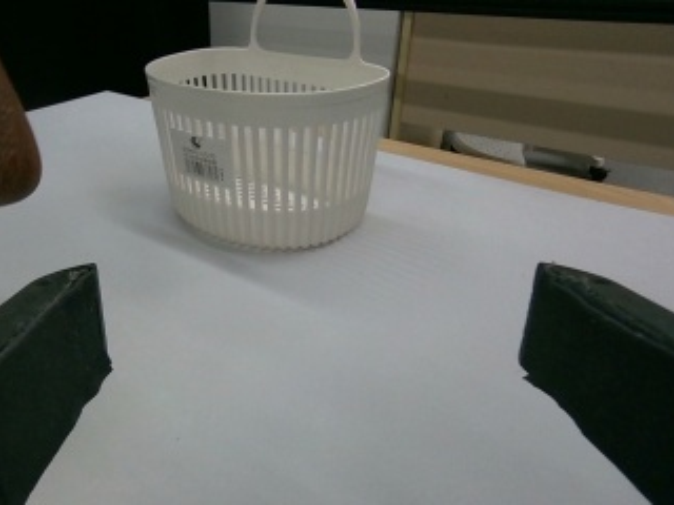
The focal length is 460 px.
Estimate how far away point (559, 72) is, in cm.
118.1
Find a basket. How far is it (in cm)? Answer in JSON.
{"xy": [268, 116], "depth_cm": 24.3}
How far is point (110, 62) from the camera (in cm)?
116.0
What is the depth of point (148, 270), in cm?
28.0
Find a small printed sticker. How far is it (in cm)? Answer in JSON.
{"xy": [201, 152], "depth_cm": 26.9}
